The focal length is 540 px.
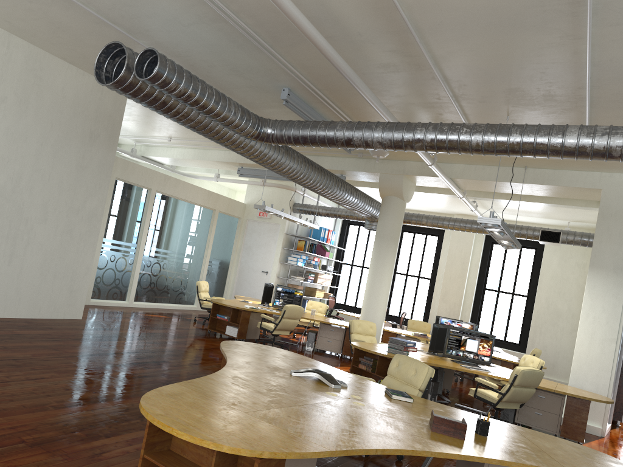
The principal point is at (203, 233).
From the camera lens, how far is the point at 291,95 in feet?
27.3

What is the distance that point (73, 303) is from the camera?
1009 centimetres

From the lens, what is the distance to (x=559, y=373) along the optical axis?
15.0 meters

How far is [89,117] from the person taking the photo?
32.0 ft

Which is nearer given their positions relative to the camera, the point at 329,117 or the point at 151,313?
the point at 329,117

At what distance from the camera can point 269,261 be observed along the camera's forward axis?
1659cm

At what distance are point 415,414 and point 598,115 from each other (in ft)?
17.0

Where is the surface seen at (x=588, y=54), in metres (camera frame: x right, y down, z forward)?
(3.83, -1.78, 5.37)

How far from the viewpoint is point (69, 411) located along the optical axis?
16.5ft

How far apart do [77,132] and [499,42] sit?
6.66 meters

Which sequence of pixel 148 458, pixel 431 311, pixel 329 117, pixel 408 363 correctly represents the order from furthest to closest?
pixel 431 311 → pixel 329 117 → pixel 408 363 → pixel 148 458

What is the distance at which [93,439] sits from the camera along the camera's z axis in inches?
176

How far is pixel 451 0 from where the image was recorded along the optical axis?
500 centimetres

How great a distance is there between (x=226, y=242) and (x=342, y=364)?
6576 millimetres

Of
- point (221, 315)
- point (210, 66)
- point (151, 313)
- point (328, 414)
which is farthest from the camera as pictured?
point (151, 313)

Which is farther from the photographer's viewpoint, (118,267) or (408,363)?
(118,267)

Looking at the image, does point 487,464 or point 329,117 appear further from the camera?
point 329,117

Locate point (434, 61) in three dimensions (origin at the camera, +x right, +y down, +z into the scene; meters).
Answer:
(2.72, -2.03, 6.36)

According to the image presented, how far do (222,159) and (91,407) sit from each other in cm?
972

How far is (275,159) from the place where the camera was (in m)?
8.89

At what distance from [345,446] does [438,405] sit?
7.33 feet

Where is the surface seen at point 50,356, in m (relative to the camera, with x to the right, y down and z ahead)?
(-1.98, 1.59, 6.99)

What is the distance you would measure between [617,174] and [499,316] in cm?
1498
